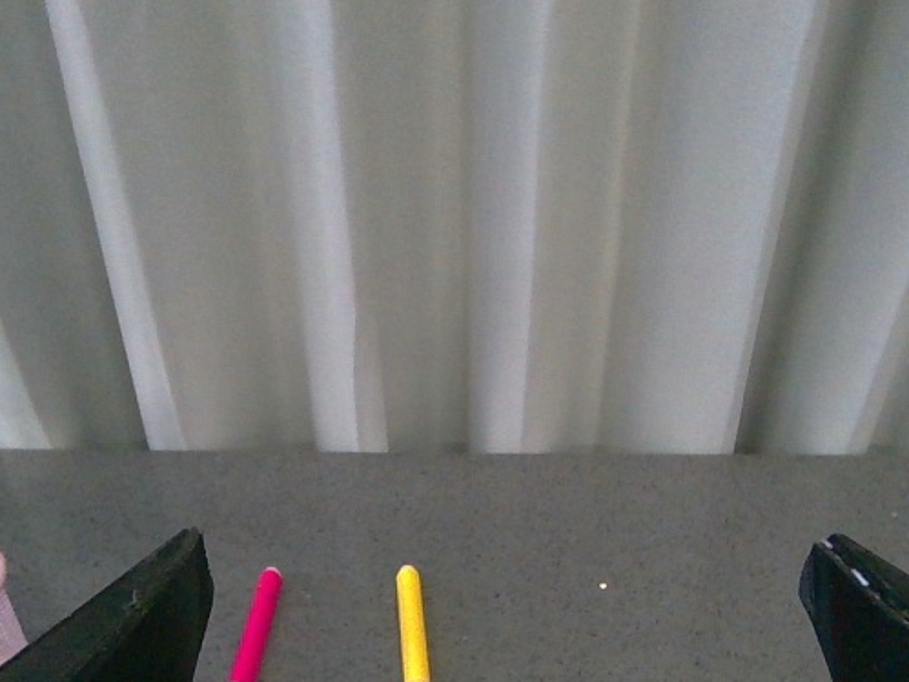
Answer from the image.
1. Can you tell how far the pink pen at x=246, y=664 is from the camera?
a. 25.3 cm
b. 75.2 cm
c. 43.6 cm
c
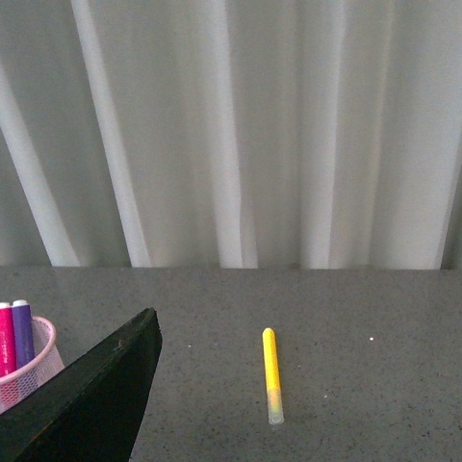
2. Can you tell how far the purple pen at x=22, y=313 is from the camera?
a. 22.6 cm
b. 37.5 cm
b
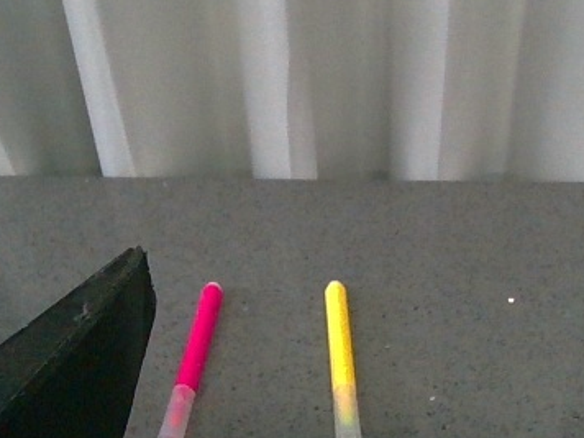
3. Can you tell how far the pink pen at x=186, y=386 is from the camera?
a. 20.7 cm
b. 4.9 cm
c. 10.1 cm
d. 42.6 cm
d
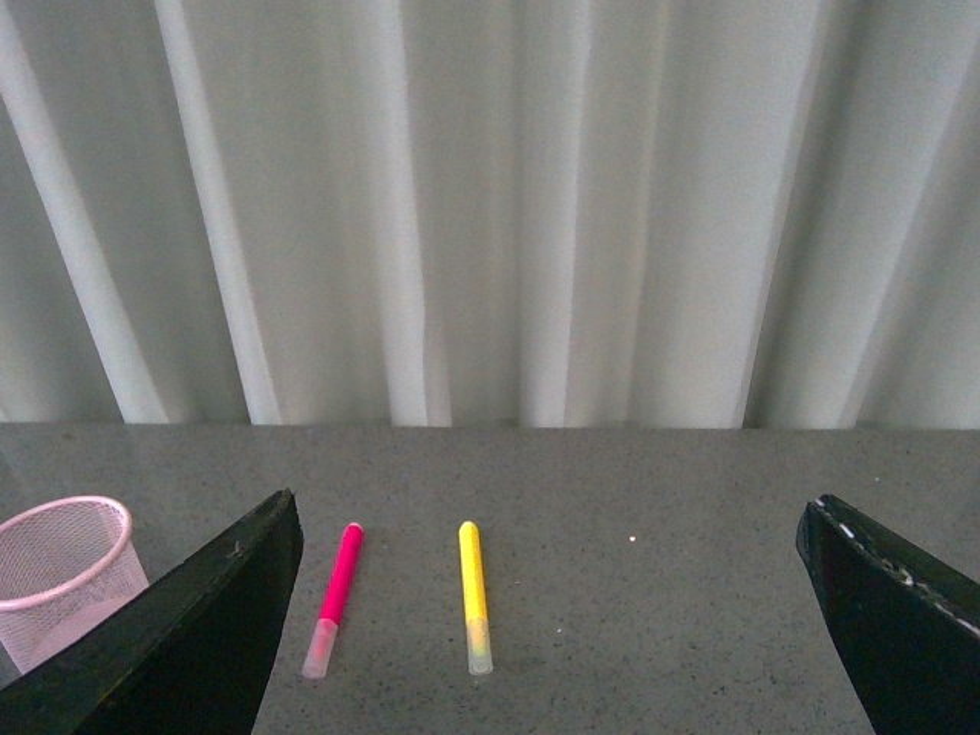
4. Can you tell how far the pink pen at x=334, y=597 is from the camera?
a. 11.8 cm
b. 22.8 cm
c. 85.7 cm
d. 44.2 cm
d
